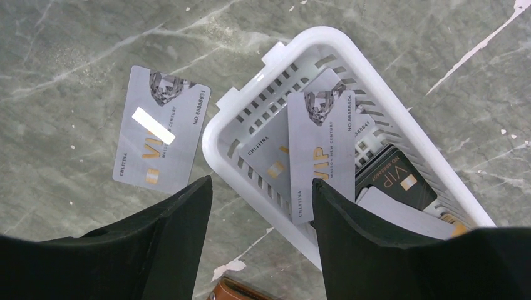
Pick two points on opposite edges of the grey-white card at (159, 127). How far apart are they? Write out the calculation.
Physical size ≈ 8.5 cm
Edges: (144, 187), (172, 76)
Size in the image = √((172 − 144)² + (187 − 76)²) = 114 px
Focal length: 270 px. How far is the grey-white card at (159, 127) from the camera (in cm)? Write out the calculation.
Distance from the camera = focal length × physical size ÷ size in the image = 270 × 8.5 ÷ 114 = 20.1 cm
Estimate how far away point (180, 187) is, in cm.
20.6
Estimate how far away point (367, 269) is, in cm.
6.1
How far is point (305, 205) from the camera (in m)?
0.181
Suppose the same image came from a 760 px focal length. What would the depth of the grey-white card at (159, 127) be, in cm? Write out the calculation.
Distance from the camera = focal length × physical size ÷ size in the image = 760 × 8.5 ÷ 114 = 56.7 cm
